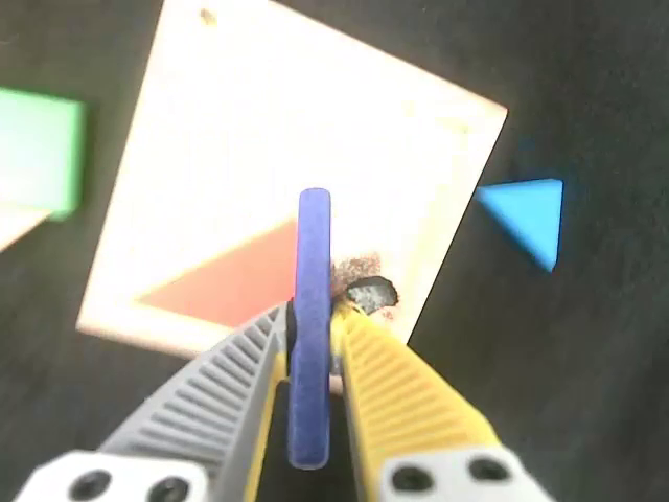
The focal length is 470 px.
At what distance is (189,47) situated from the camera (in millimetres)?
153

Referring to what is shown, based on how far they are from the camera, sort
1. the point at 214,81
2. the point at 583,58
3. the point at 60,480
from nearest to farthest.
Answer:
the point at 60,480 → the point at 214,81 → the point at 583,58

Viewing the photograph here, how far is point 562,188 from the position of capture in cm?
19.4

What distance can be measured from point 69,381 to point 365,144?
138 millimetres

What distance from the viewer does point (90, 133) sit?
0.157m

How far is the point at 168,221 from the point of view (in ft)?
0.542

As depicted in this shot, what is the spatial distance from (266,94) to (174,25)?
0.035 m

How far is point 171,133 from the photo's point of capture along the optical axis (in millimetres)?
159

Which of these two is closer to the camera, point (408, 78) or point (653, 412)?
point (408, 78)

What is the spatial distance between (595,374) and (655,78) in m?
0.130

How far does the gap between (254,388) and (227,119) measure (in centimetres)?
9.9

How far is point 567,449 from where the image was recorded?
22.8cm

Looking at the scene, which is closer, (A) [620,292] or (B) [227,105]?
(B) [227,105]

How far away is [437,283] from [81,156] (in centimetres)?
13.9

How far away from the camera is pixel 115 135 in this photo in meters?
0.159

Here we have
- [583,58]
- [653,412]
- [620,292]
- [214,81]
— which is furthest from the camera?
[653,412]

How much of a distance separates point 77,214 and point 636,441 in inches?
10.67

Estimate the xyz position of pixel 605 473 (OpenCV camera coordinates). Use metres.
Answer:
(0.140, 0.113, 0.236)

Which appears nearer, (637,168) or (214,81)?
(214,81)

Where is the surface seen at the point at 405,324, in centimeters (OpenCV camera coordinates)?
(3.2, 3.1, 18.7)

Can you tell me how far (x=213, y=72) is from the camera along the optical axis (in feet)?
0.514

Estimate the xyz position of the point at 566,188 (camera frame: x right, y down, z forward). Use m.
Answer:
(0.099, -0.023, 0.194)

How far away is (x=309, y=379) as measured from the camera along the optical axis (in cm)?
12.1
